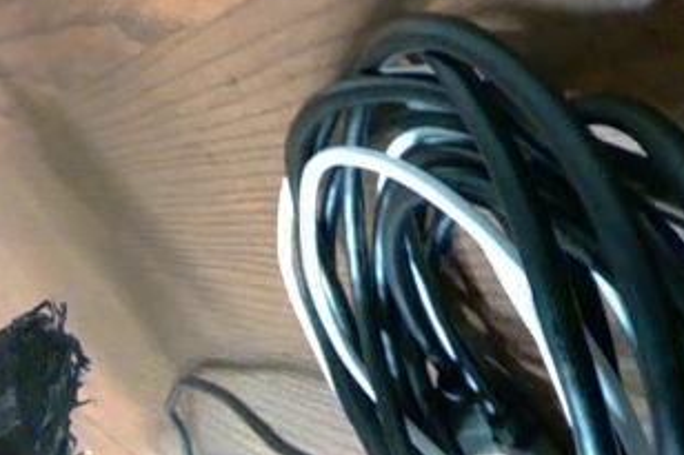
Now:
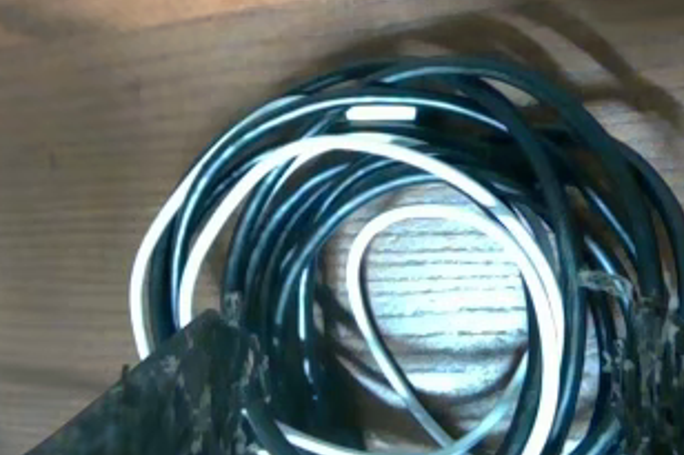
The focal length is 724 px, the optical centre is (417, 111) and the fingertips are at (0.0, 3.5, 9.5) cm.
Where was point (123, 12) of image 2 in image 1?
[191, 3]
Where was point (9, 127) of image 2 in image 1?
[172, 130]
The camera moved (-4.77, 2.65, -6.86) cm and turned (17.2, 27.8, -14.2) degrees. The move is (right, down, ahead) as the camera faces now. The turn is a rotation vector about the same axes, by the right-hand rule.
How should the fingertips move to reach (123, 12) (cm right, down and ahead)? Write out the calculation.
Match in image 1: (191, 3)
Lens distortion: small
Without the rotation = (191, 3) rotated by (-17.2, -27.8, 14.2) degrees = (-280, 102)
Disparity in x = -280 - 123 = -403 px
Pixels from centre = -280 - 417 = -697 px
Depth = (focal length * move right - pixels from centre * move ahead) / disparity = (724 * (-4.77) - (-697) * (-6.86)) / (-403) = (-3453.48 - 4781.42) / (-403) = -8234.9 / (-403) = 20.4 cm
Right of the camera = (x - centre x) * depth / focal length = (123 - 417) * 20.4 / 724 = -8.3 cm
Down from the camera = (y - centre y) * depth / focal length = (12 - 111) * 20.4 / 724 = -2.8 cm
From the fingertips = (right, down, depth) - fingertips = (-8.3, -2.8, 20.4) - (0.0, 3.5, 9.5) = (-8.3, -6.3, 10.9) cm
Between the fingers? no
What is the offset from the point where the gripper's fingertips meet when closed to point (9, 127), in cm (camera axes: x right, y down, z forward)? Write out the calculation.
Match in image 1: (172, 130)
Lens distortion: small
Without the rotation = (172, 130) rotated by (-17.2, -27.8, 14.2) degrees = (-404, 263)
Disparity in x = -404 - 9 = -413 px
Pixels from centre = -404 - 417 = -821 px
Depth = (focal length * move right - pixels from centre * move ahead) / disparity = (724 * (-4.77) - (-821) * (-6.86)) / (-413) = (-3453.48 - 5632.06) / (-413) = -9085.54 / (-413) = 22.0 cm
Right of the camera = (x - centre x) * depth / focal length = (9 - 417) * 22.0 / 724 = -12.4 cm
Down from the camera = (y - centre y) * depth / focal length = (127 - 111) * 22.0 / 724 = 0.5 cm
From the fingertips = (right, down, depth) - fingertips = (-12.4, 0.5, 22.0) - (0.0, 3.5, 9.5) = (-12.4, -3.0, 12.5) cm
Between the fingers? no
